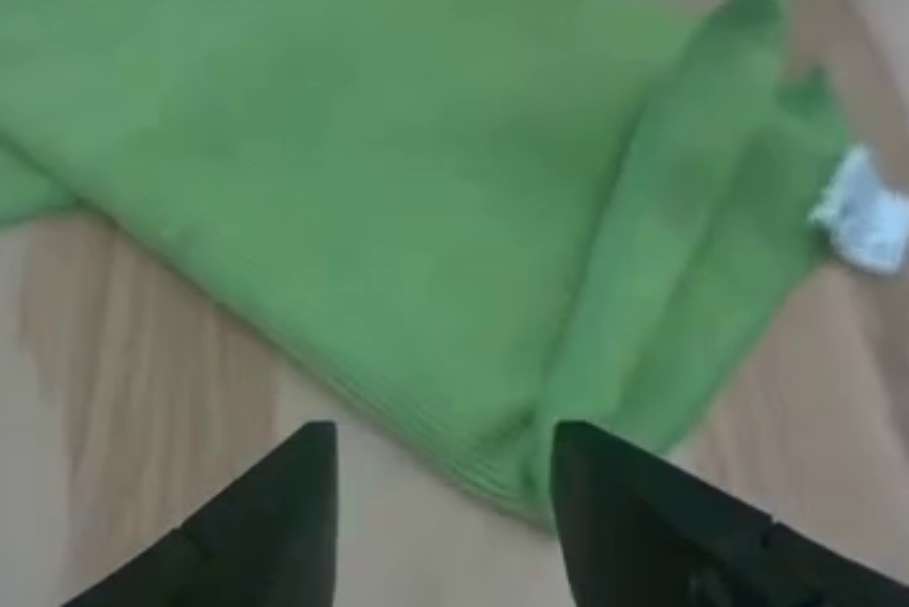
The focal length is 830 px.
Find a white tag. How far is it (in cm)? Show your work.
Pixel: (864, 216)
Endpoints: (829, 176), (904, 260)
Size in pixels = √((904 − 829)² + (260 − 176)²) = 113 px
True size ≈ 2.6 cm
Distance from the camera = focal length × true size ÷ size in pixels = 830 × 2.6 ÷ 113 = 19.1 cm
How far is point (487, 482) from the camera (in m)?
0.18
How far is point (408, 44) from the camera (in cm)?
24.0
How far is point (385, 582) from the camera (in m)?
0.17
